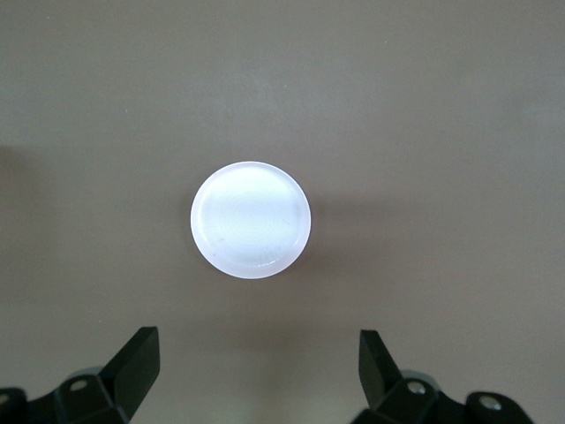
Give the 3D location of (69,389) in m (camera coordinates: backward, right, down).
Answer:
(-0.103, -0.066, 0.054)

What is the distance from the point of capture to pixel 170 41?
0.50 metres

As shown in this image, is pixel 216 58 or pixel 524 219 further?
pixel 524 219

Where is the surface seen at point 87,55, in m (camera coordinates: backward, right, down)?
(-0.497, -0.289, -0.233)

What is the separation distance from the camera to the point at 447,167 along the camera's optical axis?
53.8cm

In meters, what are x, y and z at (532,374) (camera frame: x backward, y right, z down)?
(-0.610, 0.447, 0.290)

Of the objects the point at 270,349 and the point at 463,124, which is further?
the point at 270,349

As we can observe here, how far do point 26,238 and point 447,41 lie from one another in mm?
725

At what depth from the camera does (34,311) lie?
1.871 ft

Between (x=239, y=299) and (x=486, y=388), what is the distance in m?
0.48

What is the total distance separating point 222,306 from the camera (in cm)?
57.5

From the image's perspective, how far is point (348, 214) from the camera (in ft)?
1.80

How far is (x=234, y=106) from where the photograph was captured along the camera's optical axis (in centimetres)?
51.5

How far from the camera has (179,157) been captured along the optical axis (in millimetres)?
528

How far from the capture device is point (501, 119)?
0.53 meters

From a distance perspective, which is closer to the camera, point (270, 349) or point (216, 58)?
point (216, 58)

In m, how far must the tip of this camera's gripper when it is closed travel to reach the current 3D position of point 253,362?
0.48

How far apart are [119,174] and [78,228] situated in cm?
11.4

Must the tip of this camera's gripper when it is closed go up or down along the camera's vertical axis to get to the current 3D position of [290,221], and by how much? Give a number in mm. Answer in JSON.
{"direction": "up", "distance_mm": 47}

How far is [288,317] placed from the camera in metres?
0.58

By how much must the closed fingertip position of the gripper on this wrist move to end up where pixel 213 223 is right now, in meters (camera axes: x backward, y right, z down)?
(-0.382, -0.103, -0.044)

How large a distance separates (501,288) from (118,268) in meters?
0.65

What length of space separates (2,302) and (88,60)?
0.42 meters

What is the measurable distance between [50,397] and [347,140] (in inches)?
19.13

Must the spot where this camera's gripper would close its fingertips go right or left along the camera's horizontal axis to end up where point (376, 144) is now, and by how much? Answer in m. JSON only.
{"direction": "right", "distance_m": 0.153}
